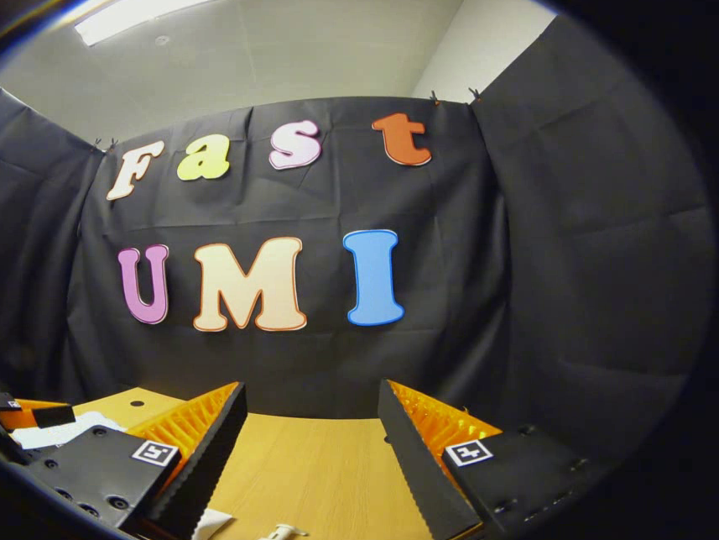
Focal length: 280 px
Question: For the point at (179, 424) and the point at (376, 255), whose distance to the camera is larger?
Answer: point at (376, 255)

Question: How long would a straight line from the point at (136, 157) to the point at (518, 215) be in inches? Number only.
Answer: 66.7

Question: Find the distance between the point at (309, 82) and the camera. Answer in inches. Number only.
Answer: 82.2

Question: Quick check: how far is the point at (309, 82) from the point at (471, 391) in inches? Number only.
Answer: 120.6

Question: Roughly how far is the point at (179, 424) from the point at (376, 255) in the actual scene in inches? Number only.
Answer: 31.2

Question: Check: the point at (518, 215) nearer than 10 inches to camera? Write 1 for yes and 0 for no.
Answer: 0

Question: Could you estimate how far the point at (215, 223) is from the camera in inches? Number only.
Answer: 32.5

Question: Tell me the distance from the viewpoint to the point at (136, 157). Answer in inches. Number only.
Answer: 33.9

